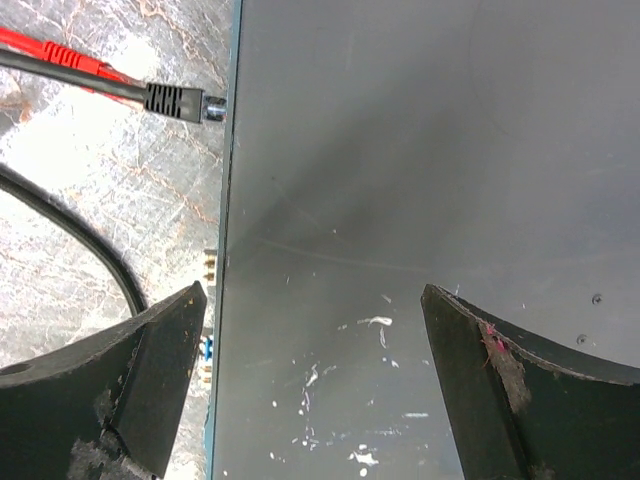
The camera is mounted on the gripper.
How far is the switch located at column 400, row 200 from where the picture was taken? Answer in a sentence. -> The depth is 0.169 m.
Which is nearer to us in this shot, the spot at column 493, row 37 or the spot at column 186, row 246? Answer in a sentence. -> The spot at column 493, row 37 is closer to the camera.
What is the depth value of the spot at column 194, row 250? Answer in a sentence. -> It's roughly 0.202 m from the lens.
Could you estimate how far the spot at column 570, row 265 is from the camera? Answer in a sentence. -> It's about 0.194 m away.
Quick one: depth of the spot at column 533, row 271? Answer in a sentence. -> It's 0.191 m away.
